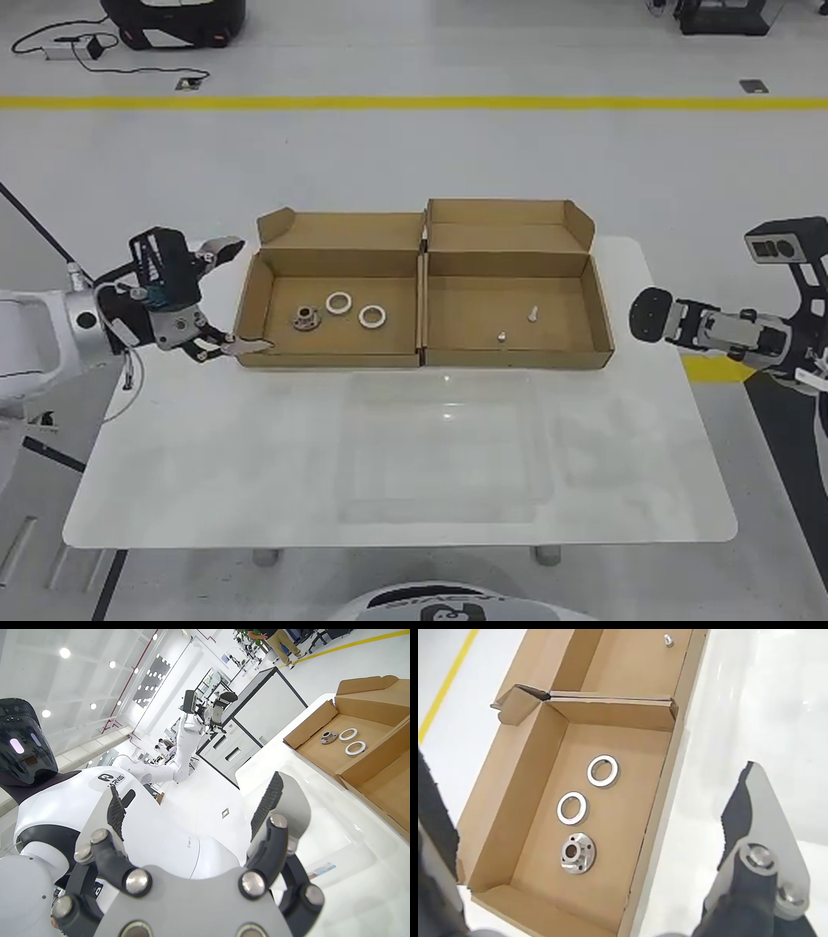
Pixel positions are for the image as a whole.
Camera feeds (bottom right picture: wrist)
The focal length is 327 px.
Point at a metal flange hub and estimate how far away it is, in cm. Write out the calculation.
Pixel: (575, 853)
Endpoints: (575, 874), (581, 833)
Size in pixels = sqrt((581 - 575)^2 + (874 - 833)^2) = 41 px
Real size ≈ 5.6 cm
Depth = focal length * real size / size in pixels = 327 * 5.6 / 41 = 44.7 cm
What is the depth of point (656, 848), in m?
0.41
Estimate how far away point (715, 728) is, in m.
0.44
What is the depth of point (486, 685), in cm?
193.5
